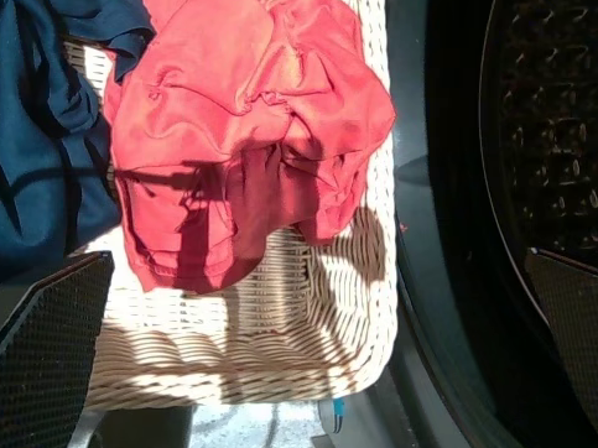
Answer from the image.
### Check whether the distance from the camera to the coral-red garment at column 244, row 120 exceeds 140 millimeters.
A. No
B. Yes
B.

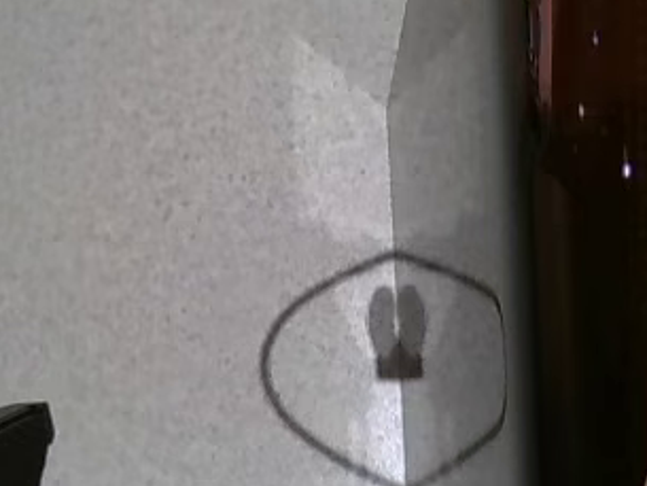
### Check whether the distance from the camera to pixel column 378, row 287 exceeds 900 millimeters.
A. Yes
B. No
B.

